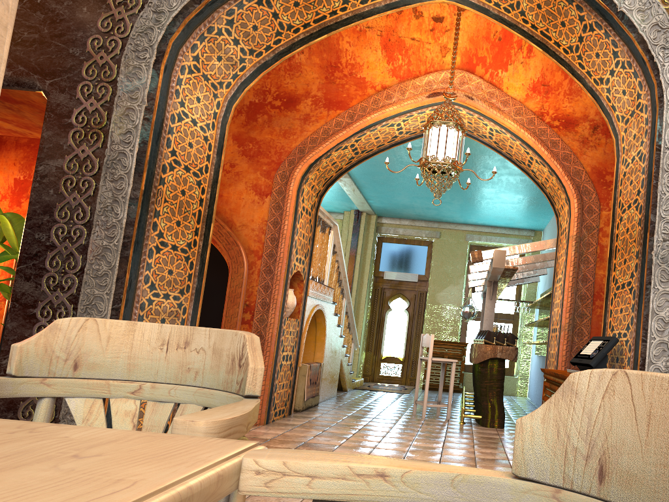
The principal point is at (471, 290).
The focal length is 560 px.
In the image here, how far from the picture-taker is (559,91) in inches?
284

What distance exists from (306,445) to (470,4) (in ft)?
15.2

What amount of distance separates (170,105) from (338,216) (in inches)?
430

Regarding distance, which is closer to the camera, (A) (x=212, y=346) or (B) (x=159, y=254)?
(A) (x=212, y=346)

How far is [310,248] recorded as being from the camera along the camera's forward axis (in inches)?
318

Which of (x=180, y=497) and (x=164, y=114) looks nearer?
(x=180, y=497)

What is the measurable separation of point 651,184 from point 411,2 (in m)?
2.94

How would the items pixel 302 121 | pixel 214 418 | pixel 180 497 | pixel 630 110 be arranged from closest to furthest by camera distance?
1. pixel 180 497
2. pixel 214 418
3. pixel 630 110
4. pixel 302 121

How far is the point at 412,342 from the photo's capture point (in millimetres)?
14917

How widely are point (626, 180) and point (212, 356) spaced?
386 centimetres

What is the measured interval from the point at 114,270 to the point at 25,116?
6.35 feet

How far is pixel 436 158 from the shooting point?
6065mm

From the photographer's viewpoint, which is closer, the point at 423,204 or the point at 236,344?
the point at 236,344

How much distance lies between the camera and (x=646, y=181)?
408 cm

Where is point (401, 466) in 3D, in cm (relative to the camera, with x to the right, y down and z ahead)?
(-9, 25, 79)

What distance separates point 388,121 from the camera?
7.49m

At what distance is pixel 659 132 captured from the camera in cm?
396

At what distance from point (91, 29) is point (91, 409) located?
3.77m

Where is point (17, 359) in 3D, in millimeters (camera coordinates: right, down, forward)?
(-1127, 171, 1395)

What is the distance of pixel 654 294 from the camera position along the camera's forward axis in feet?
12.3

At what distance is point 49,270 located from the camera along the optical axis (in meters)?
3.82

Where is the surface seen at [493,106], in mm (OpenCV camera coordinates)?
(282, -2395, 7221)

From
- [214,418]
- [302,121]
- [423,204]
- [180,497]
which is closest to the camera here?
[180,497]
